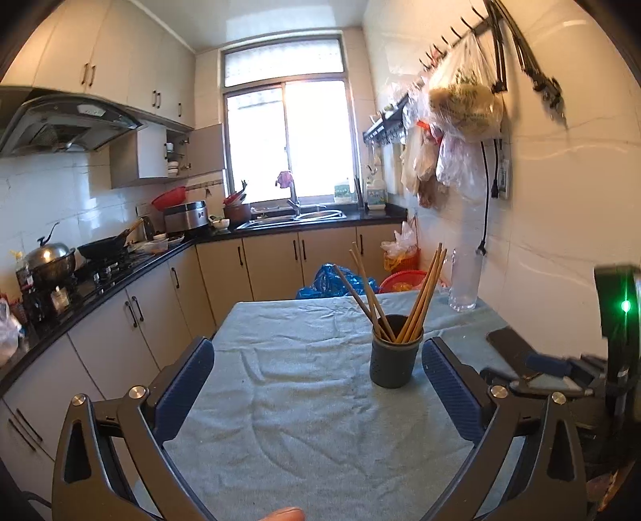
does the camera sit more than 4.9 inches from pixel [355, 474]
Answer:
Yep
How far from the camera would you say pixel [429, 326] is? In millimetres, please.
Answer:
Looks like 502 millimetres.
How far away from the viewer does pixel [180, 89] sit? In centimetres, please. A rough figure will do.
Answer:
Roughly 137 centimetres.
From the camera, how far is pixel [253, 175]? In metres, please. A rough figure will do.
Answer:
Roughly 2.01 metres.
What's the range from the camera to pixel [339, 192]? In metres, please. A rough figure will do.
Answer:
2.00 metres.
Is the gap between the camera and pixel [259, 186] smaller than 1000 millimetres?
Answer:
Nope
